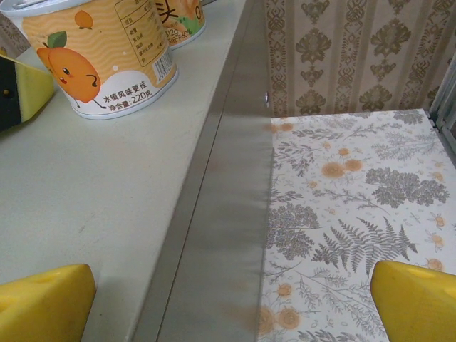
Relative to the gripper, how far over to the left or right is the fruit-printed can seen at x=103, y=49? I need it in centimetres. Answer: left by 6.3 cm
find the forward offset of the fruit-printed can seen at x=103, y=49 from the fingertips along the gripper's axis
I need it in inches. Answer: about 3.1 in
